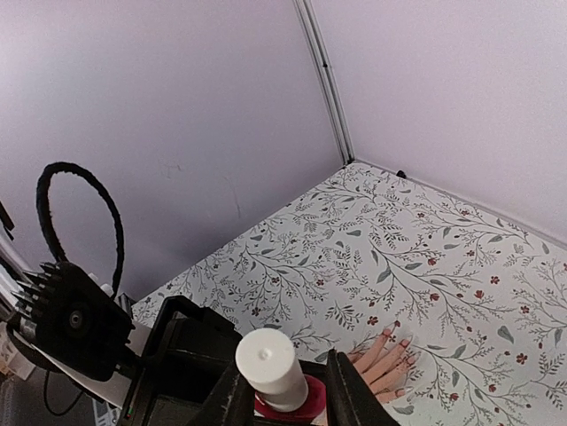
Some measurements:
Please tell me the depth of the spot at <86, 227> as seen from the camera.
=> 58.1 cm
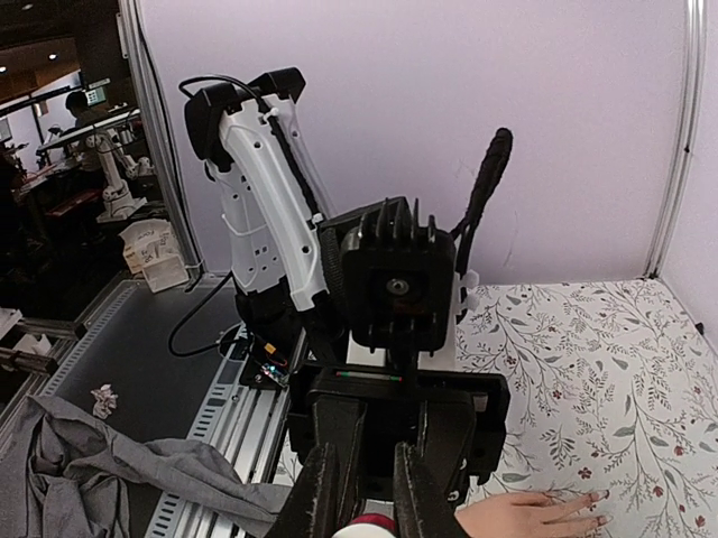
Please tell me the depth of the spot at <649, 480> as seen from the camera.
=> 32.2 cm
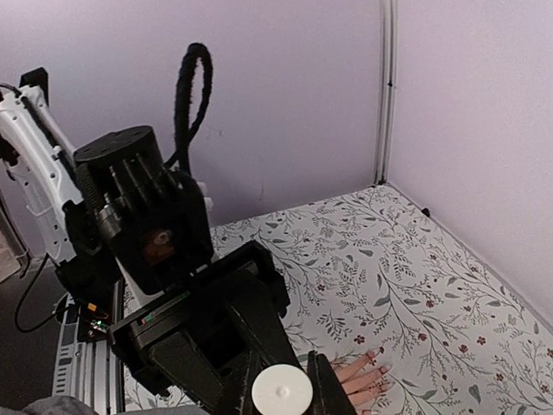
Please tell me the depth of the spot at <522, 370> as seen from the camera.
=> 33.6 cm
